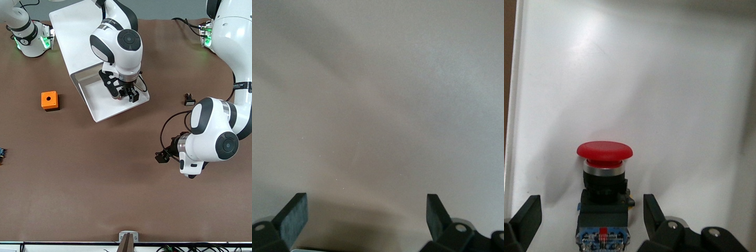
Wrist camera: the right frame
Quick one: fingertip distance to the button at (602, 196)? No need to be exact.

around 3 cm

